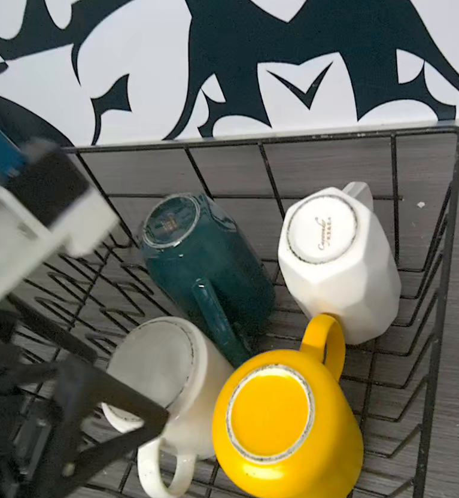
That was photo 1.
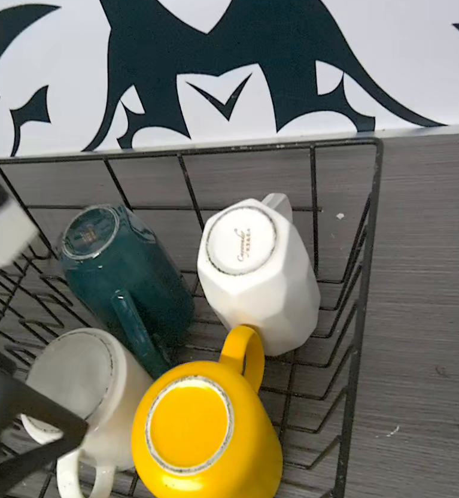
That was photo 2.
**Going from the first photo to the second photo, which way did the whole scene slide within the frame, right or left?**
left

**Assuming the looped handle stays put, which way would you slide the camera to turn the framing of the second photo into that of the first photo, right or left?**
left

